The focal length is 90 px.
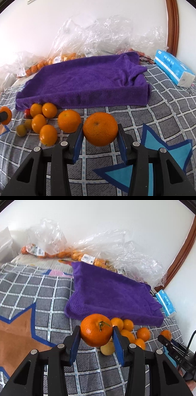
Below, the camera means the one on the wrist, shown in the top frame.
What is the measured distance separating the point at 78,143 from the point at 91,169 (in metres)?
0.06

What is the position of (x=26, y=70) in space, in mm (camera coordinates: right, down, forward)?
(-361, -147, 356)

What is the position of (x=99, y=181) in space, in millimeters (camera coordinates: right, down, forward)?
(1, 102, 80)

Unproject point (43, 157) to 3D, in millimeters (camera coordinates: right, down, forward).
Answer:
(-46, 49, 57)

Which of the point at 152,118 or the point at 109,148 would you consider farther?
the point at 152,118

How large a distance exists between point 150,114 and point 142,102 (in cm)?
2.9

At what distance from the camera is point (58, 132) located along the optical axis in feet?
0.48

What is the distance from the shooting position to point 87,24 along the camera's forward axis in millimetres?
360

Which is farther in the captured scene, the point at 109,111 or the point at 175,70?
the point at 175,70

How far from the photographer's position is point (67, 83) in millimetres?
255

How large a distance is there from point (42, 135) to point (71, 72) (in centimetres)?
24.1

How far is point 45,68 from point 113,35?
289 mm

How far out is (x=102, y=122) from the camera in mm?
95

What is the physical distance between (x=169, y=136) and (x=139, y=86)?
0.352 feet

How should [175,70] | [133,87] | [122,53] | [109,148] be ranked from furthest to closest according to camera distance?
[122,53]
[175,70]
[133,87]
[109,148]

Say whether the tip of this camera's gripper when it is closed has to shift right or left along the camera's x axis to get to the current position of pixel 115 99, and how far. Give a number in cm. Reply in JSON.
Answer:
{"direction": "right", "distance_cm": 2.8}

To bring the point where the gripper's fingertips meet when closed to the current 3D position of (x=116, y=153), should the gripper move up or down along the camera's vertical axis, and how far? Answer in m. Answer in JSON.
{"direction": "down", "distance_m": 0.034}

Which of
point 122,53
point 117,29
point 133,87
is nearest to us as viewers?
point 133,87

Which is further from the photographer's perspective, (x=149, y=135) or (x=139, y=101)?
(x=139, y=101)

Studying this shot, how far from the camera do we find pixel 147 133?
0.414ft

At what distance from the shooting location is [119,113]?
0.534ft

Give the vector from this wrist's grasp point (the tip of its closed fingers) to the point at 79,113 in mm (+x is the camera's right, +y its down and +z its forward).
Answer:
(-40, -14, 51)

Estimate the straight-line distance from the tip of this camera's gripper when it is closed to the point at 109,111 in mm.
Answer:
51

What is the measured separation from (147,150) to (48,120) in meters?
0.18

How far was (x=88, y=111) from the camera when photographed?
0.18 meters

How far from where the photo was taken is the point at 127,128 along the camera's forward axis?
0.14 m

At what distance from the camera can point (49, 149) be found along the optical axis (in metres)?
0.07
